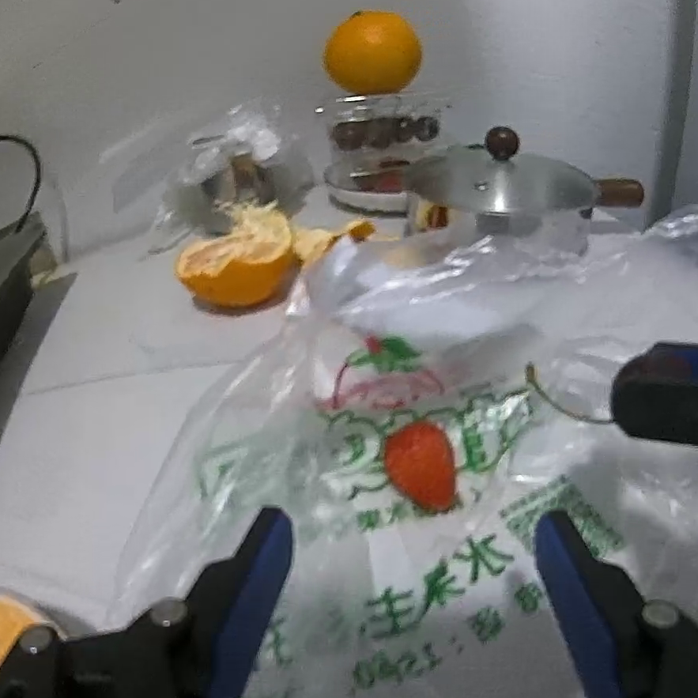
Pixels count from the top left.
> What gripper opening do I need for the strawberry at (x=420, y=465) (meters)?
Best guess: 0.032 m.
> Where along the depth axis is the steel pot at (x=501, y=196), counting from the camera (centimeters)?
Somewhere near 33.9 cm.
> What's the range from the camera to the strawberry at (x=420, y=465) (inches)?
The strawberry at (x=420, y=465) sits about 8.2 in away.
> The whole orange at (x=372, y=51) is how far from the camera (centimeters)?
About 35.7 cm from the camera.
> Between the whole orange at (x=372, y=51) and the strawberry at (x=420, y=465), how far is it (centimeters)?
~37.6 cm
